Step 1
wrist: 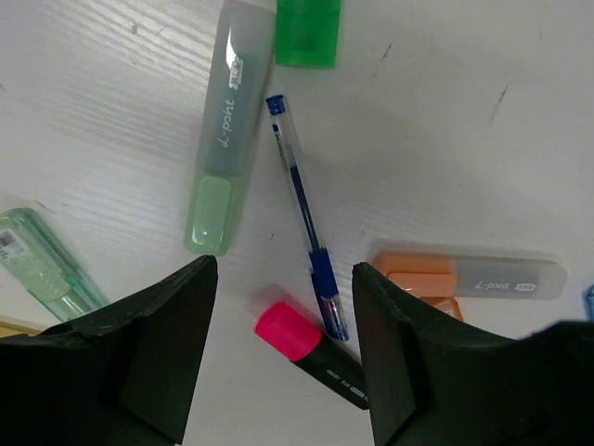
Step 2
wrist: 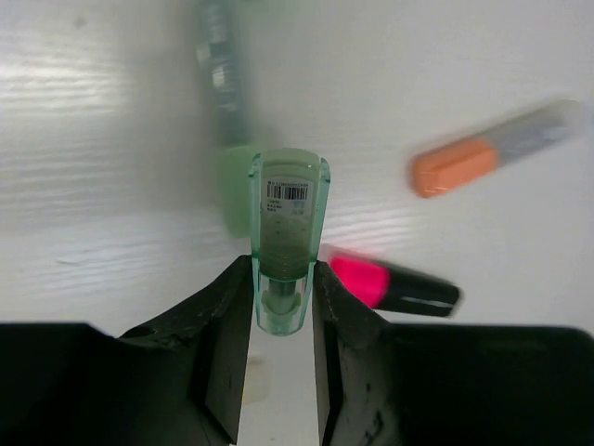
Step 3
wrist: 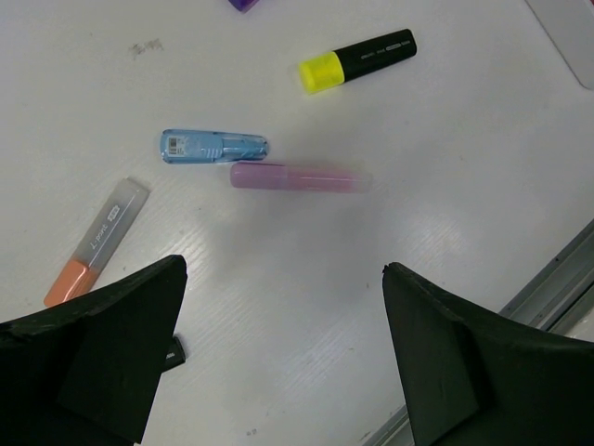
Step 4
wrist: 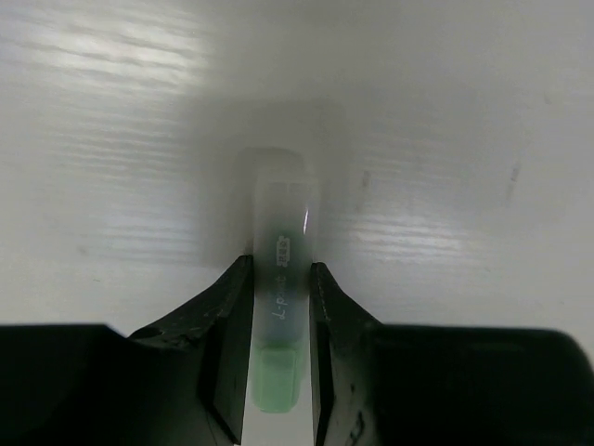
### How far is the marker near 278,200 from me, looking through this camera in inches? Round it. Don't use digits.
Five inches.

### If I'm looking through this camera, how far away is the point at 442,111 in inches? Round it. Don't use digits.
Five inches.

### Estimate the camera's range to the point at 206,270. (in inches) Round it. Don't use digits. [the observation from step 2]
Seven inches.

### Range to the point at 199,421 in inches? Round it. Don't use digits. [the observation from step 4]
Three inches.

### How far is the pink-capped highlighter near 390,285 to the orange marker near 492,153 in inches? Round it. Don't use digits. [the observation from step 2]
Four inches.

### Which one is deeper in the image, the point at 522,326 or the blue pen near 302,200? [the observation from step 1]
The point at 522,326.

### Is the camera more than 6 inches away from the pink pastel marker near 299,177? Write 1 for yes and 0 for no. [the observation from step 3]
1

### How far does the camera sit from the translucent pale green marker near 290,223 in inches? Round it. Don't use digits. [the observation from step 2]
Five inches.

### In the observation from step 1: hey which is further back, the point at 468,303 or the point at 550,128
The point at 468,303.

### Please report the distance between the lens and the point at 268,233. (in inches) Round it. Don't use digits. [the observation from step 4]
Five inches.

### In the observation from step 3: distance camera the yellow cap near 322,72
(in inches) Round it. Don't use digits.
Twelve inches.

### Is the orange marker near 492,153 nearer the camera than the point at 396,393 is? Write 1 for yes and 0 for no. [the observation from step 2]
0

